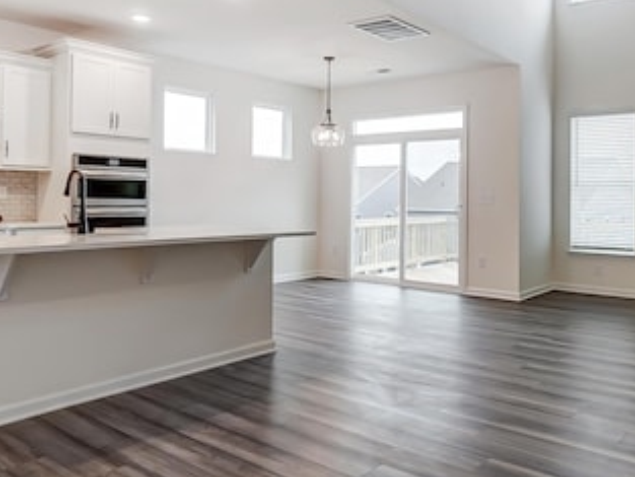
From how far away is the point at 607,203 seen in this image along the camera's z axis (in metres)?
7.22

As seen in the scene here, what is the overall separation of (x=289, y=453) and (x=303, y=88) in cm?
649

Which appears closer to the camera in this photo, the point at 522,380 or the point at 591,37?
the point at 522,380

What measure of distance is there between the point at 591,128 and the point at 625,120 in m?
0.42

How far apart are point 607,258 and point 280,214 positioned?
14.1 ft

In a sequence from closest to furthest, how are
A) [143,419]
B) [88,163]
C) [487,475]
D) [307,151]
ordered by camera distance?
[487,475], [143,419], [88,163], [307,151]

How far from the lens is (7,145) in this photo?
17.5 ft

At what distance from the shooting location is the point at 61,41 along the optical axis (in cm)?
544

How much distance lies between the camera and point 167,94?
6.90 meters

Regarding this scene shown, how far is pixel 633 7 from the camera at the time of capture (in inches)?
271

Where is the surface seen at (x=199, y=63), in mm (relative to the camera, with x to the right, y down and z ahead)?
(-1395, -2112, 7150)

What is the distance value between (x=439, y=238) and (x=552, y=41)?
9.90 ft

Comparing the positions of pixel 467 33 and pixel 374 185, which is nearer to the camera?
pixel 467 33

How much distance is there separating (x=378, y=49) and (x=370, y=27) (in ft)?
2.82

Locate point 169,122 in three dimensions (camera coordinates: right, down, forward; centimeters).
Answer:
(-170, -136, 694)

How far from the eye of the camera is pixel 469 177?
23.7ft

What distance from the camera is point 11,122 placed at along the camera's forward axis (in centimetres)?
534

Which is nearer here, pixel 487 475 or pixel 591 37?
pixel 487 475

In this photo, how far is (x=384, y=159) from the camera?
8170mm

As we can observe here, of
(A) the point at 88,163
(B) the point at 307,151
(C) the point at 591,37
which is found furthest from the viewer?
(B) the point at 307,151

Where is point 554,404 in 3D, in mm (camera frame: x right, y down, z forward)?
(1381, 956, 3402)

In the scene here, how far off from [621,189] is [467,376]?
444cm

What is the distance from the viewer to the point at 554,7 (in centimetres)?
745
